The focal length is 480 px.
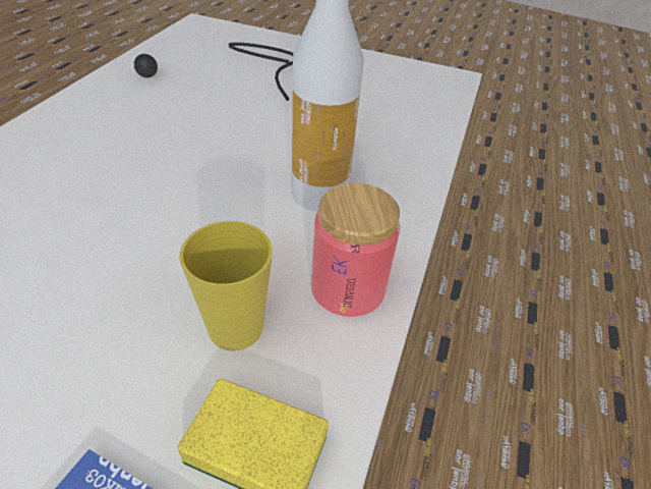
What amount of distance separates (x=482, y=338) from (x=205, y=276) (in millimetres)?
989

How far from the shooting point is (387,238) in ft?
1.41

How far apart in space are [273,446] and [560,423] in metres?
0.97

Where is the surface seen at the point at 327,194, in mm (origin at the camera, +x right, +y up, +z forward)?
(1, 48, 450)

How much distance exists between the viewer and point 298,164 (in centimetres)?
57.8

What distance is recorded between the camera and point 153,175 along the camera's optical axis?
25.43 inches

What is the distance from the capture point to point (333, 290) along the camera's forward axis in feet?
1.54

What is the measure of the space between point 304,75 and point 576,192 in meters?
1.56

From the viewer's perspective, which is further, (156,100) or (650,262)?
(650,262)

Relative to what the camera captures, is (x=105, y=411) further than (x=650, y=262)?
No

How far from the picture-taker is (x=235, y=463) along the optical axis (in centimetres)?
35.7

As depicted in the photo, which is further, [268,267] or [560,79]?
[560,79]

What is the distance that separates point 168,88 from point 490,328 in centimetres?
98.4

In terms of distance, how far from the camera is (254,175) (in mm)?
660

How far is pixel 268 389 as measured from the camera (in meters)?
0.43

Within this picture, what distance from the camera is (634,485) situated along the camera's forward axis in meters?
1.01

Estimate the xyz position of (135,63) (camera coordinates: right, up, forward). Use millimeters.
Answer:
(-325, 309, 815)
